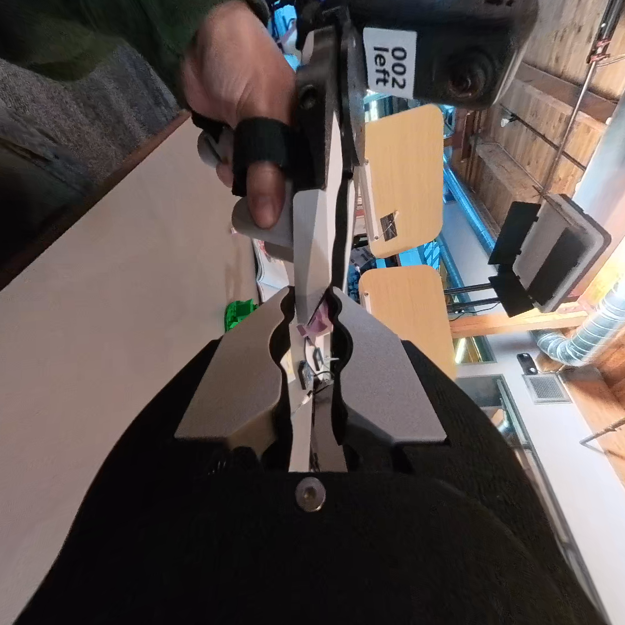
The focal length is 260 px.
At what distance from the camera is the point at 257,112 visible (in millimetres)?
128

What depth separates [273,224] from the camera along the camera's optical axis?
0.441ft

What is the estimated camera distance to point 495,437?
6.4 centimetres

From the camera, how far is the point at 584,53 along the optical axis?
2.890m

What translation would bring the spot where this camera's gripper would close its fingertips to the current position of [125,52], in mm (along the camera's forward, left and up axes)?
(921, 767, 1051)

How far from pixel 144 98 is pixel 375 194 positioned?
1.204 m

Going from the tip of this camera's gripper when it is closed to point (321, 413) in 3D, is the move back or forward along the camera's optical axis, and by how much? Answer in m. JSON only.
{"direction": "forward", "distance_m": 0.589}

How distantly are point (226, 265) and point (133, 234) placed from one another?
14.1 cm

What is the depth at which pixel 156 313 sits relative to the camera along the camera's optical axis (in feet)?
0.793

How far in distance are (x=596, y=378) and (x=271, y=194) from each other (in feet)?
16.025

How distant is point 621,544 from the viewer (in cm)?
252.6

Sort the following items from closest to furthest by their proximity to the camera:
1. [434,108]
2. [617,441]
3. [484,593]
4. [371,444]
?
[484,593] → [371,444] → [434,108] → [617,441]

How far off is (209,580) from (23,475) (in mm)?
182

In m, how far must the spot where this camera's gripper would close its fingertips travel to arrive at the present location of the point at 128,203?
0.196

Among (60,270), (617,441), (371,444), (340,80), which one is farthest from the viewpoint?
(617,441)

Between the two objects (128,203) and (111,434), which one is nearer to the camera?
(111,434)

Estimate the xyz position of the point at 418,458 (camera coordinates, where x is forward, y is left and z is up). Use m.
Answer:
(0.060, -0.024, -0.033)

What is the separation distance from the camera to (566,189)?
3429mm

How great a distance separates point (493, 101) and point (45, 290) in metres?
0.286

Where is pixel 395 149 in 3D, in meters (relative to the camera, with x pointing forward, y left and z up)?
(0.646, -0.204, 0.402)

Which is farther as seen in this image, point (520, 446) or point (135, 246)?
point (520, 446)

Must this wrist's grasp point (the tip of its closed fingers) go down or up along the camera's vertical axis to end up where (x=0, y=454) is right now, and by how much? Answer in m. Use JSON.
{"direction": "down", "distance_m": 0.088}

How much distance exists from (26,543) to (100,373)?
0.307ft

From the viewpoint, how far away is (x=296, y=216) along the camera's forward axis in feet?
0.399

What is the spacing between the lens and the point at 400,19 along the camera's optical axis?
129mm

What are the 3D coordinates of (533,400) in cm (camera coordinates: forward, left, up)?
(343.6, -289.4, -115.4)

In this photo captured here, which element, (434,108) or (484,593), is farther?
(434,108)
